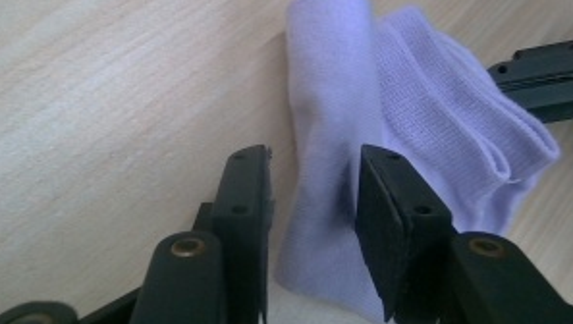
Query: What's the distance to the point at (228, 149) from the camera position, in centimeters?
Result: about 12.8 centimeters
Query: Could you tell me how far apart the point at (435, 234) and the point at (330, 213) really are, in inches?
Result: about 1.4 inches
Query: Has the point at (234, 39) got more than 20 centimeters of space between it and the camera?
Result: no
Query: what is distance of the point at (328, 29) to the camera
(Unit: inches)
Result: about 4.0 inches
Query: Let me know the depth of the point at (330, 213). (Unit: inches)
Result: about 4.1 inches
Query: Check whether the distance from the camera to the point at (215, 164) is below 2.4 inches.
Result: no
